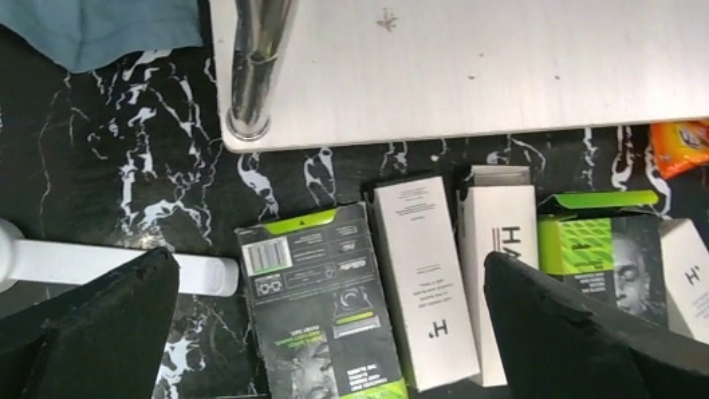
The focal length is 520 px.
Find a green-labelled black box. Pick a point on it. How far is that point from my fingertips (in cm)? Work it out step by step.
Where the fingertips would meet: pixel (334, 265), depth ≈ 14.9 cm
Green-labelled black box: pixel (599, 238), depth ≈ 42.9 cm
Ahead = object depth − fingertip depth = 42.9 − 14.9 = 28.0 cm
Right of the fingertips ≈ 21.5 cm
Down from the fingertips ≈ 1.5 cm
Straight-line distance = √(ahead² + right² + down²) = √(28.0² + 21.5² + 1.5²) = 35.3 cm
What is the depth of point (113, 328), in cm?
10.5
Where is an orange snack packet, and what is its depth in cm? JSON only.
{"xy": [682, 145], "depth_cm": 47.6}
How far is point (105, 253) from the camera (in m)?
0.388
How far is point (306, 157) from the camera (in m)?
0.442
